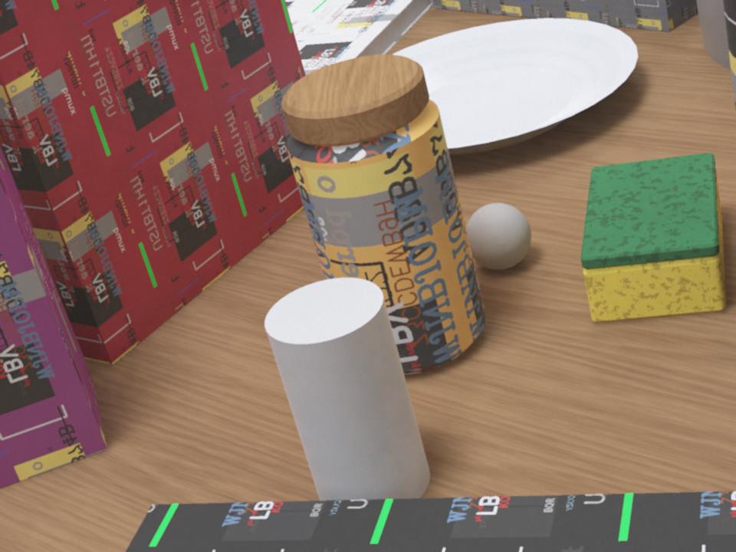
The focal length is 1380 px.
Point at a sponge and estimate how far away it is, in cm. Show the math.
Pixel: (654, 239)
Endpoints: (582, 244), (722, 231)
Apparent size = sqrt((722 - 582)^2 + (244 - 231)^2) = 141 px
True size: about 5.8 cm
Distance from the camera = focal length * true size / apparent size = 1380 * 5.8 / 141 = 56.8 cm
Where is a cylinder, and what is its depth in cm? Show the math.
Pixel: (348, 391)
Endpoints: (316, 282), (373, 498)
Apparent size = sqrt((373 - 316)^2 + (498 - 282)^2) = 223 px
True size: about 8.2 cm
Distance from the camera = focal length * true size / apparent size = 1380 * 8.2 / 223 = 50.7 cm
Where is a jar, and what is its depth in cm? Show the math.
Pixel: (386, 200)
Endpoints: (345, 60), (423, 371)
Apparent size = sqrt((423 - 345)^2 + (371 - 60)^2) = 321 px
True size: about 13.4 cm
Distance from the camera = focal length * true size / apparent size = 1380 * 13.4 / 321 = 57.6 cm
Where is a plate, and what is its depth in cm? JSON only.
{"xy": [519, 77], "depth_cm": 84.2}
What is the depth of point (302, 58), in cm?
92.8
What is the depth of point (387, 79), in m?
0.548
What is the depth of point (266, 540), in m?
0.493
